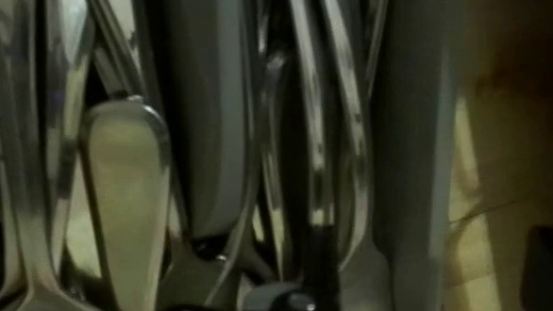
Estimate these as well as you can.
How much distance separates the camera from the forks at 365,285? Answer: I'd say 20.9 cm.
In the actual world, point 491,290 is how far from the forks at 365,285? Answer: I'd say 8.5 cm.
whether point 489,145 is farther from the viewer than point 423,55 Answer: yes
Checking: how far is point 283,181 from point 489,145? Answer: About 8.9 cm, straight-line.
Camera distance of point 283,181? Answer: It's about 19.9 cm away.
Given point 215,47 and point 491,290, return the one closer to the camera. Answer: That's point 215,47.
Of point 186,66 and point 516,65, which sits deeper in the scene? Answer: Farther: point 516,65
